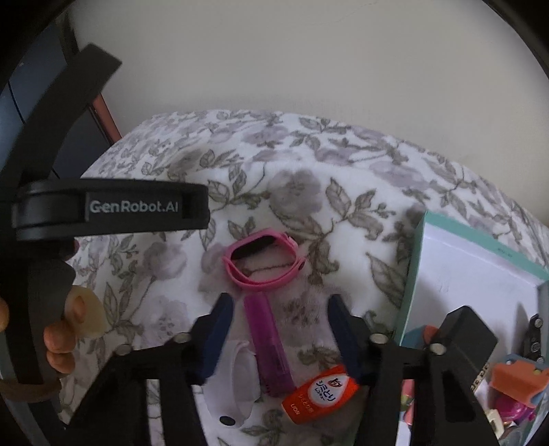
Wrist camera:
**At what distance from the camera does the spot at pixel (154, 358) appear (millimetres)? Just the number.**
61

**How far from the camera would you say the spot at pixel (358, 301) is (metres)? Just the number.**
0.150

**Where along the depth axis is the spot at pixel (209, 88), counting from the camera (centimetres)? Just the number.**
40.1

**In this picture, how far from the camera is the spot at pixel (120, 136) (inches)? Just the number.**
42.4

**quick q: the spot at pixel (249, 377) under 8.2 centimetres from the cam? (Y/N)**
N.

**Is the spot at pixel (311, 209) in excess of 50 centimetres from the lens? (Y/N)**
N.

